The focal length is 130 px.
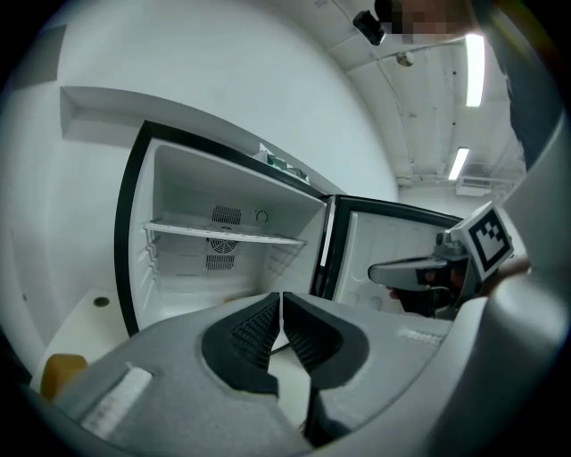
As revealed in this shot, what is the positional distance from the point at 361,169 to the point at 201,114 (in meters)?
1.382

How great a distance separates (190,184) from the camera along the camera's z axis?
275mm

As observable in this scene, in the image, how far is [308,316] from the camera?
0.069 meters

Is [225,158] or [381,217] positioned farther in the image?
[381,217]

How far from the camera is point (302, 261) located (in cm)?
37.8

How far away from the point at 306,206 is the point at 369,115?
7.399ft

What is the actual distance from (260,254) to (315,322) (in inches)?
17.21

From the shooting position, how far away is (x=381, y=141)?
184.6cm

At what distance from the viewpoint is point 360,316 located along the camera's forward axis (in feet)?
0.197

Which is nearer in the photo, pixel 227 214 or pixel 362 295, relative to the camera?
pixel 362 295

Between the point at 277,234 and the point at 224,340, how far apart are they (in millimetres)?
425

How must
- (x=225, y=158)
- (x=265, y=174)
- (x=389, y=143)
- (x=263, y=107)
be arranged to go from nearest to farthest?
(x=225, y=158)
(x=265, y=174)
(x=263, y=107)
(x=389, y=143)

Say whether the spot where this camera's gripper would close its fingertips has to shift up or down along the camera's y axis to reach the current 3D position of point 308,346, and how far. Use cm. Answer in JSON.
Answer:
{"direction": "down", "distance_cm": 2.0}

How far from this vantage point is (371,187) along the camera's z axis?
1.441 m

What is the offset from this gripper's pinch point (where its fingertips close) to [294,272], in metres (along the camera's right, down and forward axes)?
(0.022, 0.084, 0.281)

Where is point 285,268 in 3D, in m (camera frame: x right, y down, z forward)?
(0.001, 0.133, 0.424)

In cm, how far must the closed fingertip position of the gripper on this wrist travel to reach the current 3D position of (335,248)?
23.1

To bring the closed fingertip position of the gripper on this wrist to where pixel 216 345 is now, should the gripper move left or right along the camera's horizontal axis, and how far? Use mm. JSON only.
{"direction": "left", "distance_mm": 36}

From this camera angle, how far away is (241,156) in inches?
7.66

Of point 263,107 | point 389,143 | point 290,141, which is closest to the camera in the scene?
point 263,107

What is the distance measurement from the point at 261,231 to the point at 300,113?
0.655 m

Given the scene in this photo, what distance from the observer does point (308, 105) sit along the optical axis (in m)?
0.627

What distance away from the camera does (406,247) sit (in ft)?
0.842

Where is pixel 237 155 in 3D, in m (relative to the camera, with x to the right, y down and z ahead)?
(-0.074, -0.112, 0.191)

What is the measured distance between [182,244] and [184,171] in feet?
0.694

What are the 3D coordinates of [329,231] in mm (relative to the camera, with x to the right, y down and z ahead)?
(118, 12, 343)
